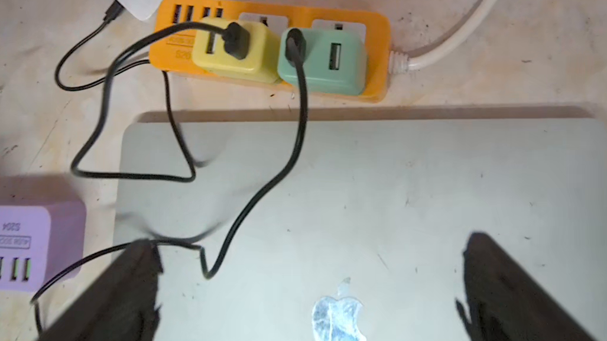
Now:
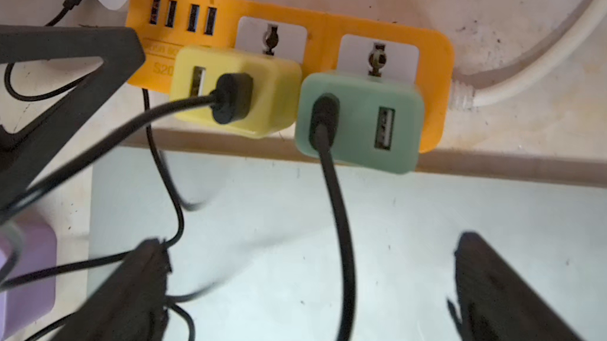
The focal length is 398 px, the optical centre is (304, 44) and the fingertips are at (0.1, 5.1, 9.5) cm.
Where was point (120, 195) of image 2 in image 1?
[143, 163]
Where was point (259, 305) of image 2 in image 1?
[254, 237]
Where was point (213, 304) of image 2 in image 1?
[217, 240]
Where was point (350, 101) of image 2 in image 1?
[311, 38]
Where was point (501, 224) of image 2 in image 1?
[435, 151]
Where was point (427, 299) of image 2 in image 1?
[384, 217]
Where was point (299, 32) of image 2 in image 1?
[282, 20]
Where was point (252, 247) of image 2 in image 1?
[249, 190]
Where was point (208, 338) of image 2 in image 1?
[213, 269]
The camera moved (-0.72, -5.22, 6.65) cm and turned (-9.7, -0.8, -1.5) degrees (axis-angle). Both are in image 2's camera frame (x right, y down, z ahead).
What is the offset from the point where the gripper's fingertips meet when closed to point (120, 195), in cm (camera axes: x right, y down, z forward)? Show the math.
Match in image 1: (143, 163)
Lens distortion: small
Without the rotation = (143, 163) rotated by (9.7, 0.8, 1.5) degrees = (153, 88)
Parallax in y = 88 − 195 = -107 px
Pixels from centre = 88 − 44 = 44 px
Depth = (focal length × move down − pixels from centre × move ahead) ÷ parallax = (398 × (-5.22) − 44 × 6.65) ÷ (-107) = (-2077.56 − 292.6) ÷ (-107) = -2370.16 ÷ (-107) = 22.2 cm
Right of the camera ≈ -10.3 cm
Down from the camera ≈ 7.9 cm
From the fingertips = (right, down, depth) − fingertips = (-10.3, 7.9, 22.2) − (0.1, 5.1, 9.5) = (-10.4, 2.8, 12.7) cm
Would the fingertips close on that exact spot? no
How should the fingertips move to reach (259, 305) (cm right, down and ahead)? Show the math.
Match in image 1: (254, 237)
Lens distortion: small
Without the rotation = (254, 237) rotated by (9.7, 0.8, 1.5) degrees = (259, 158)
Parallax in y = 158 − 305 = -147 px
Pixels from centre = 158 − 44 = 114 px
Depth = (focal length × move down − pixels from centre × move ahead) ÷ parallax = (398 × (-5.22) − 114 × 6.65) ÷ (-147) = (-2077.56 − 758.1) ÷ (-147) = -2835.66 ÷ (-147) = 19.3 cm
Right of the camera ≈ -2.2 cm
Down from the camera ≈ 11.8 cm
From the fingertips = (right, down, depth) − fingertips = (-2.2, 11.8, 19.3) − (0.1, 5.1, 9.5) = (-2.3, 6.7, 9.8) cm
Would the fingertips close on that exact spot? no
